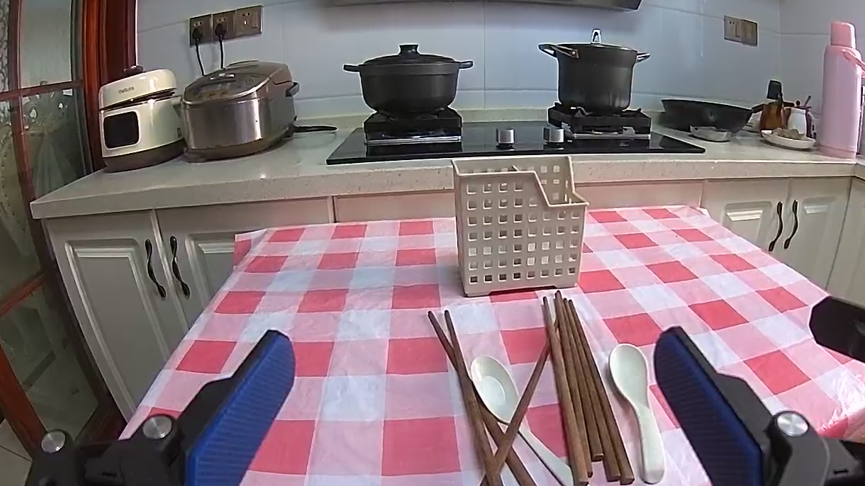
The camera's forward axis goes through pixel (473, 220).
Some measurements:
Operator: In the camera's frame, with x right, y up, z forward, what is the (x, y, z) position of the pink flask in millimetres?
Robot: (1017, 328, 862)
